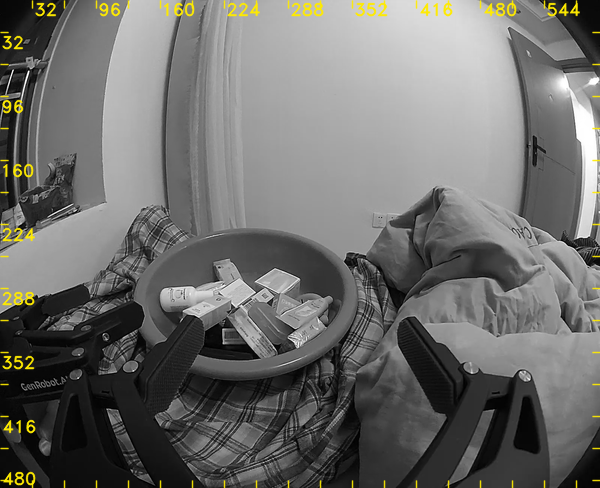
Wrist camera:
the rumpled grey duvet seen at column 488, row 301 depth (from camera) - 7.3 inches
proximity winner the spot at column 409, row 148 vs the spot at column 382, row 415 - the spot at column 382, row 415
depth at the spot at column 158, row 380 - 2.4 inches
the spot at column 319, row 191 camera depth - 52.3 inches
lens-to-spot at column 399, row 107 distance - 41.4 inches
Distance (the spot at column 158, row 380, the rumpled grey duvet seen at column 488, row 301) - 11.3 inches
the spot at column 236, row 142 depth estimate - 37.6 inches
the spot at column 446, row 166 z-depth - 45.1 inches
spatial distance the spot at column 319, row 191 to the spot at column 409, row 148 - 23.9 inches
